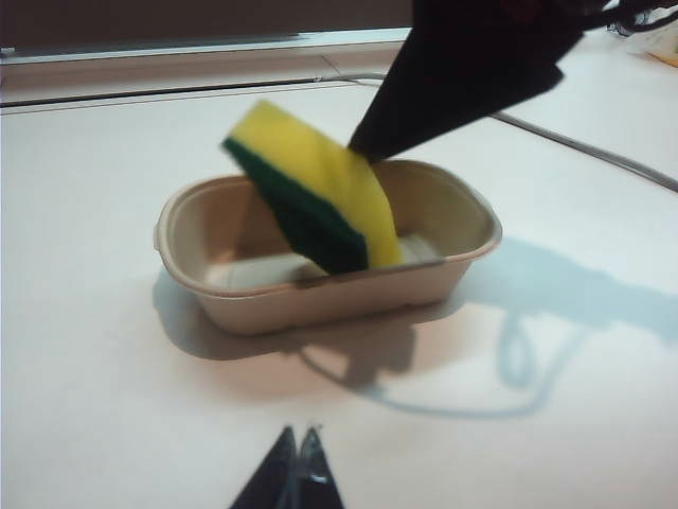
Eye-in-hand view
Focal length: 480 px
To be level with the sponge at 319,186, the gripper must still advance 129 mm.
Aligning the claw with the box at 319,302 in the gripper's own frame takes 7 mm left and 61 mm down.
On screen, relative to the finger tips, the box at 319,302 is higher.
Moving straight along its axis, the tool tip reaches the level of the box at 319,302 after 138 mm.
